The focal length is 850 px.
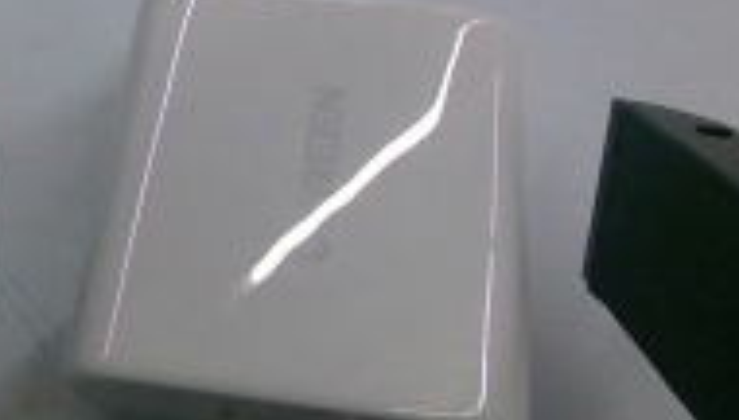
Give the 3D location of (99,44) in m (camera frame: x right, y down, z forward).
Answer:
(-0.041, -0.025, 0.123)

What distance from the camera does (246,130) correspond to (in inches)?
3.62

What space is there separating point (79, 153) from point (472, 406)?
0.07m

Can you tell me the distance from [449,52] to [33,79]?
62 millimetres

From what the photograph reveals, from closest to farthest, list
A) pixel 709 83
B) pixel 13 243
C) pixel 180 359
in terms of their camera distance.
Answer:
1. pixel 180 359
2. pixel 13 243
3. pixel 709 83

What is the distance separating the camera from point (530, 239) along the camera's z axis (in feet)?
0.40

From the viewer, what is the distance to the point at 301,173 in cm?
9.1

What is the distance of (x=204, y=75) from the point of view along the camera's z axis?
94mm

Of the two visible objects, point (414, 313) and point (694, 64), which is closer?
point (414, 313)

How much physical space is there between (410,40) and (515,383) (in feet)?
0.13

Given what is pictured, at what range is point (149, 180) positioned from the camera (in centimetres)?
8.8

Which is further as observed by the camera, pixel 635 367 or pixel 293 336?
pixel 635 367

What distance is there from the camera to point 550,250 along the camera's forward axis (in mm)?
122

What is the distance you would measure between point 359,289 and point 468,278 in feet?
0.04

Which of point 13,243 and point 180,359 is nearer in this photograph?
point 180,359

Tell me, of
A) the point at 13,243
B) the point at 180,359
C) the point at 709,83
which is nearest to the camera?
the point at 180,359

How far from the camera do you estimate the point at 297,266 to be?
8.7 cm

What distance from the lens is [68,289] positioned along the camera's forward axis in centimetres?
10.9

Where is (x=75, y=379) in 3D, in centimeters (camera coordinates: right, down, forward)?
(-3.0, 1.7, 8.3)

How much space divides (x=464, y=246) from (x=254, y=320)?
0.02 meters

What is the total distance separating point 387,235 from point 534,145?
4.5 cm

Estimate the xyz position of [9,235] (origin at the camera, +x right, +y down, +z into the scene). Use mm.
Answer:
(-49, 4, 110)

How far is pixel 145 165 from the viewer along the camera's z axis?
0.291ft
